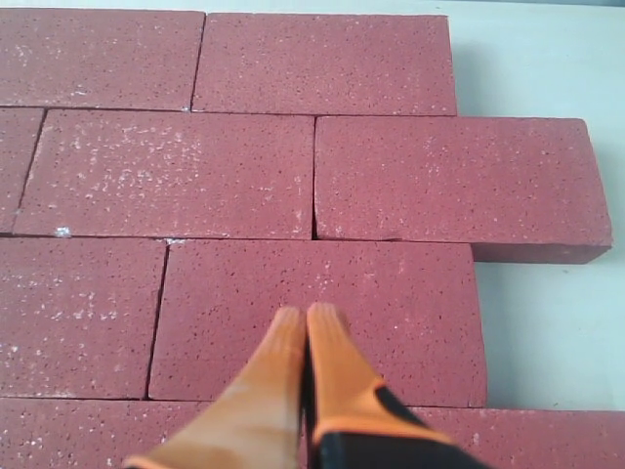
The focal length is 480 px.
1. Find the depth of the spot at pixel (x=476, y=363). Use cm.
34.6 centimetres
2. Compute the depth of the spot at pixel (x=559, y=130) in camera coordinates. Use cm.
42.3 centimetres
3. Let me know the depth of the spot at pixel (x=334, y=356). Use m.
0.090 metres
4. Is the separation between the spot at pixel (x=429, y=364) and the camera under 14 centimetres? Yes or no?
no
